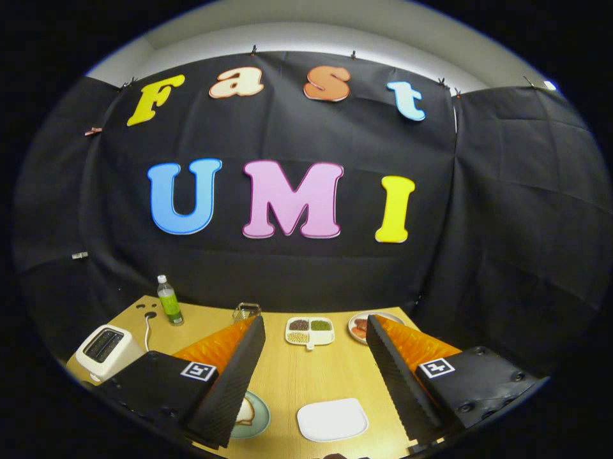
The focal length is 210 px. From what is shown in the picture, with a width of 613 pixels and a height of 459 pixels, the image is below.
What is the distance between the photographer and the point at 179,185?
0.71 metres

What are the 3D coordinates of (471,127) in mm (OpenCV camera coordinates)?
(897, -675, 745)

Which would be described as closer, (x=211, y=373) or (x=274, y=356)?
(x=211, y=373)

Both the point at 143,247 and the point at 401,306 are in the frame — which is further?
the point at 401,306

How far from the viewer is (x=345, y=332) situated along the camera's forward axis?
0.62m

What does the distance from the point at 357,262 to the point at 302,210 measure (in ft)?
1.07

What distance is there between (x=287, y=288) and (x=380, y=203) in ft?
1.77

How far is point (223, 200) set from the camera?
2.404 ft

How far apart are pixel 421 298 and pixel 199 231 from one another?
1.12 m

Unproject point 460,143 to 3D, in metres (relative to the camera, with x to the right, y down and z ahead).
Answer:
(0.819, -0.550, 0.811)

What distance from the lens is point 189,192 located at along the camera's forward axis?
716mm

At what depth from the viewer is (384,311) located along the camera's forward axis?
0.75 metres

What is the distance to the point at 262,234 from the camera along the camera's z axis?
0.76 metres

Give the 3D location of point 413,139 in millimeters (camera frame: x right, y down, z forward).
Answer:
(475, -475, 779)

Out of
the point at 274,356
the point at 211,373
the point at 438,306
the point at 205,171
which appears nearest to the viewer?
the point at 211,373

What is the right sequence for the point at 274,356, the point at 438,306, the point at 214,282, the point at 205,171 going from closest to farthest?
the point at 274,356 < the point at 205,171 < the point at 214,282 < the point at 438,306

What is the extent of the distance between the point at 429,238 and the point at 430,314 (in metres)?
0.48

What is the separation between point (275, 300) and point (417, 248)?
0.68 metres

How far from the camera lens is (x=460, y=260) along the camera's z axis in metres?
0.80

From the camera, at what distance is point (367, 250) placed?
81.9 centimetres

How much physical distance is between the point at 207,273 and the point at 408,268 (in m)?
0.88

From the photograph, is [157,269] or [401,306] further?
[401,306]

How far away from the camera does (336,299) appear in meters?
0.83
